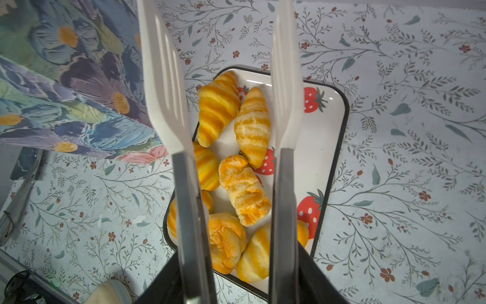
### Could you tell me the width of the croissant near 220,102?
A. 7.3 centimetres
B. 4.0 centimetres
A.

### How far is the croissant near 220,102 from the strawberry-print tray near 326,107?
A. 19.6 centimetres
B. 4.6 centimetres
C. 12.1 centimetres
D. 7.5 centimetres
A.

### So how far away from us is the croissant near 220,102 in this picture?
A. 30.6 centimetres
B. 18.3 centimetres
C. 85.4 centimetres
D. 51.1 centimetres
A.

